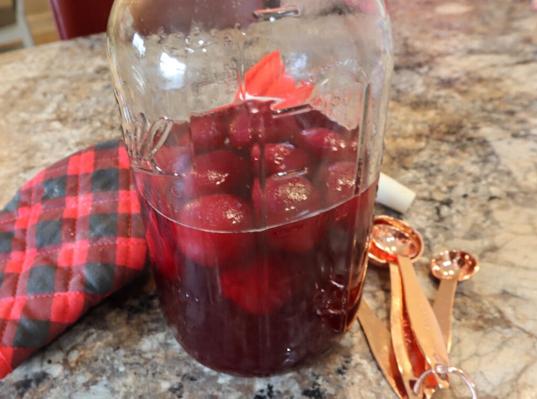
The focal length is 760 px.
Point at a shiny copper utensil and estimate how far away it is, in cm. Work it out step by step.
Position in the image: (423, 322)
Edges: (399, 256), (447, 388)
Size in pixels = √((447 - 399)² + (388 - 256)²) = 140 px
True size ≈ 7.8 cm
Distance from the camera = focal length × true size / size in pixels = 760 × 7.8 / 140 = 42.3 cm
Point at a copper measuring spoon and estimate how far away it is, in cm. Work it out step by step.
Position in the image: (448, 282)
Edges: (447, 350), (455, 251)
Size in pixels = √((455 - 447)² + (350 - 251)²) = 99 px
True size ≈ 6.2 cm
Distance from the camera = focal length × true size / size in pixels = 760 × 6.2 / 99 = 47.6 cm
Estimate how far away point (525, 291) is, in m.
0.470
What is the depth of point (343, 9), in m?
0.359
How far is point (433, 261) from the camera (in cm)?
48.6
